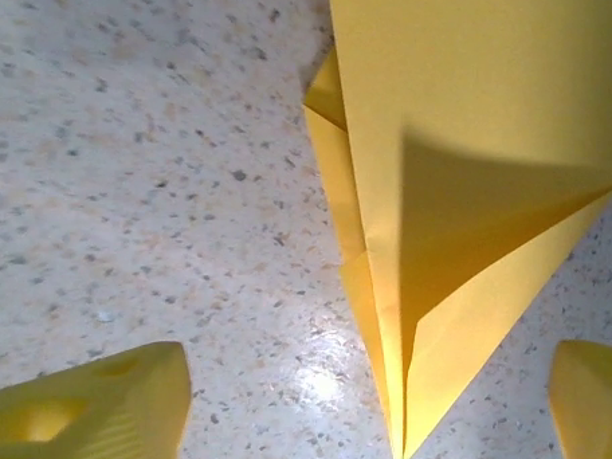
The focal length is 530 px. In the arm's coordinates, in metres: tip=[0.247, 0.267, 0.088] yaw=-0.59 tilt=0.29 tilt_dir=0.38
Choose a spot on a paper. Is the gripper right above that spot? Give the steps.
Paper: pixel (469, 110)
Going straight down, the gripper lands at: (327, 228)
Gap right in the picture: about 0.037 m
Gap up in the picture: about 0.039 m
Picture right, in the arm's axes = (cos(yaw), sin(yaw)) = (cos(-0.59), sin(-0.59)) = (0.831, -0.556)
Picture up, in the arm's axes = (-sin(yaw), cos(yaw)) = (0.556, 0.831)
Move = gap right * picture right + gap up * picture up = 0.037 * (0.831, -0.556) + 0.039 * (0.556, 0.831) = (0.052, 0.012) m
Target = tip + move = (0.247, 0.267) + (0.052, 0.012) = (0.299, 0.279) m
Distance to move = sqrt(0.052^2 + 0.012^2) = 0.053 m
Lined up (within 0.02 m)? 0.053 >= 0.02, so no
